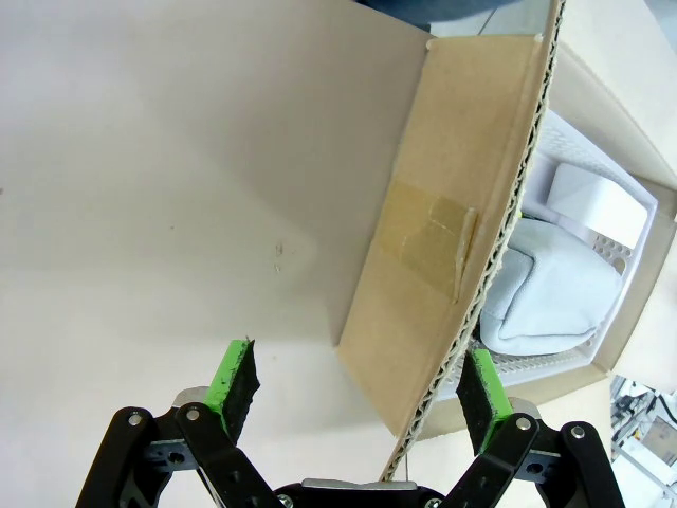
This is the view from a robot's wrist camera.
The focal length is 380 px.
what depth is point (352,306) at
Use centimeters. Leave out the unit.
=> 30
Find the distance between point (119,351) and the camera. Use centimeters. Leave out the unit.
=> 24
What distance is point (267,267) from the camera at? Use centimeters. Leave out the unit.
=> 26
Taking depth into account, what's the distance between point (267,267) and point (549,305)? Use centimeters. Leave out the unit.
=> 22
Say how far point (23,237) is from point (229,161). Use centimeters. Leave out the unit.
=> 14
Give me the range from the camera to point (23,237). Use centimeters. Leave out the unit.
=> 18
Give the depth of point (229,161) relative to the camera. Use centimeters. Leave out the unit.
=> 22
Who's closer to the camera, point (639,453) or point (549,305)?
=> point (549,305)
